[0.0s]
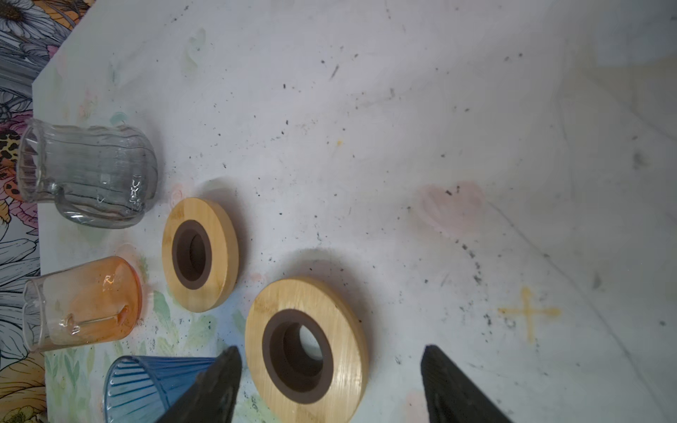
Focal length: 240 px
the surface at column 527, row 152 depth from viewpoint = 13cm
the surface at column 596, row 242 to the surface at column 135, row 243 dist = 45cm
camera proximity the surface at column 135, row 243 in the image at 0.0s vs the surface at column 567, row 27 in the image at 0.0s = the surface at column 567, row 27 in the image at 0.0s
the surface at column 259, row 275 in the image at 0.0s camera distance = 21cm
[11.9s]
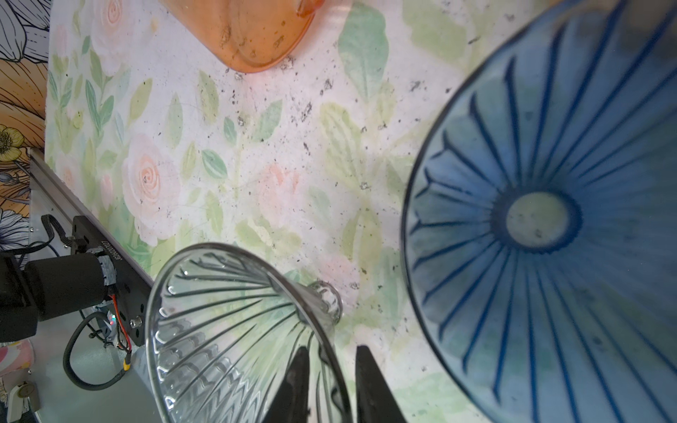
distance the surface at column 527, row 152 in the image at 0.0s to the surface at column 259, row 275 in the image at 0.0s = 21cm
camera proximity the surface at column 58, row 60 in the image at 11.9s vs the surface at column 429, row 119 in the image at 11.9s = the surface at column 429, row 119 in the image at 11.9s
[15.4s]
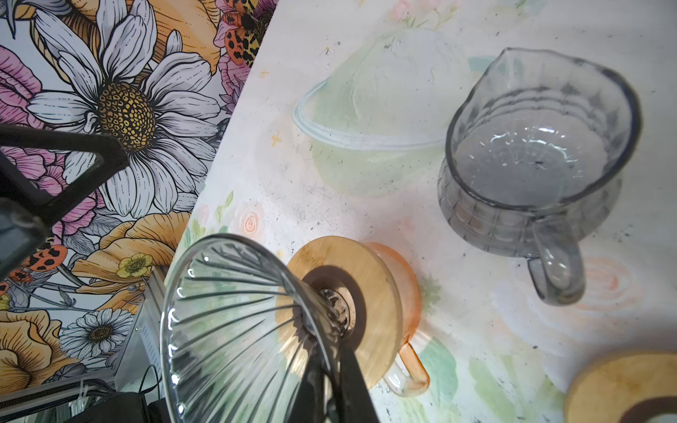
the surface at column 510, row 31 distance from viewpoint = 22cm
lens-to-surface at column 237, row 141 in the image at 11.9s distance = 19cm
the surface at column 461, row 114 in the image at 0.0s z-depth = 14cm
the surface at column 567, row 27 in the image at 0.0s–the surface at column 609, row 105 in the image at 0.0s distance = 4cm
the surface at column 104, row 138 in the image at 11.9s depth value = 29cm
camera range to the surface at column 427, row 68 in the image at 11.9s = 13cm
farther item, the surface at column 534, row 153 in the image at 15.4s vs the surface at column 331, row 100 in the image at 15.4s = the surface at column 331, row 100 in the image at 15.4s
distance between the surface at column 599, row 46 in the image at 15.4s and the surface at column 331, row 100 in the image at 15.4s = 25cm
